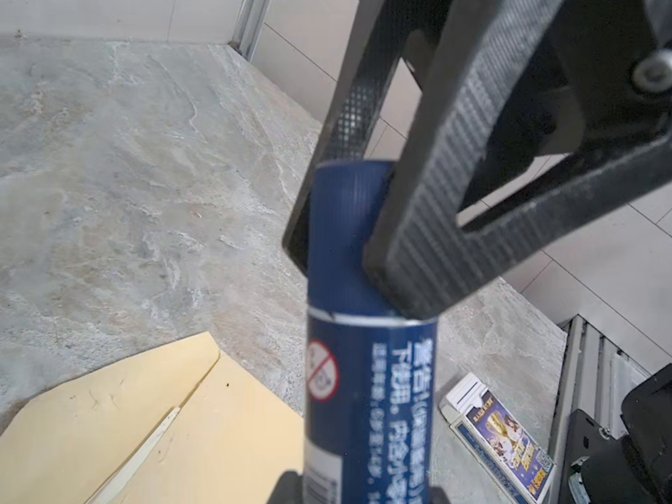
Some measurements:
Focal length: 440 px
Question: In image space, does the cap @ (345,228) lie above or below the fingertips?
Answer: Above

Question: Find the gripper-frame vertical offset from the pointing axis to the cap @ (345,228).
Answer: Up: 0.056 meters

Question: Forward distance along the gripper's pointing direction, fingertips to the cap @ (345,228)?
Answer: Roughly 0.007 meters

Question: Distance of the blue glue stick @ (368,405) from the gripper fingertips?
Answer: Roughly 0.033 meters

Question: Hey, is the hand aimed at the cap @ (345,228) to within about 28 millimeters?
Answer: No

